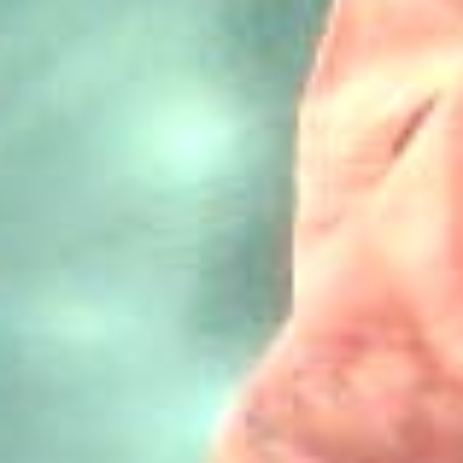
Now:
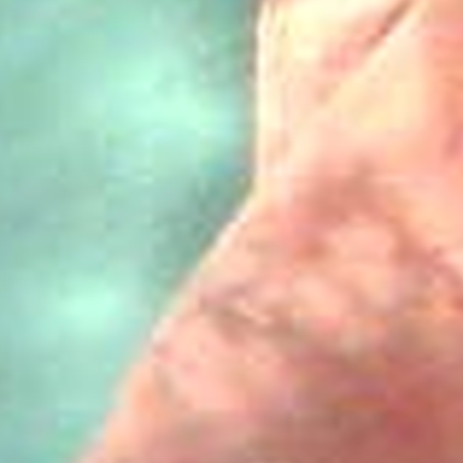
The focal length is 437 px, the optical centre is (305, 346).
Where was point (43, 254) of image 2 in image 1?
[69, 278]
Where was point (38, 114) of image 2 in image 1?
[66, 141]
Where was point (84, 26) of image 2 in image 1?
[115, 58]
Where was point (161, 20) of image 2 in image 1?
[192, 59]
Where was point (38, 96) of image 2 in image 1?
[66, 123]
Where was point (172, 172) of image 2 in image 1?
[201, 208]
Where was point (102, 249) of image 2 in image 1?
[129, 277]
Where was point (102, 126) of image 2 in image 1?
[132, 158]
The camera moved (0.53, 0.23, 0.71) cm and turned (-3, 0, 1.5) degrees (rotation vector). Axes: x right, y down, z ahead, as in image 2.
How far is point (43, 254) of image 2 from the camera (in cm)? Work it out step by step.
Match in image 1: (69, 278)
Lens distortion: too large to triangulate
Estimated depth ≈ 14.2 cm
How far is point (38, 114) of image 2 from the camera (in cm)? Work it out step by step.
Match in image 1: (66, 141)
Lens distortion: too large to triangulate
Estimated depth ≈ 13.8 cm
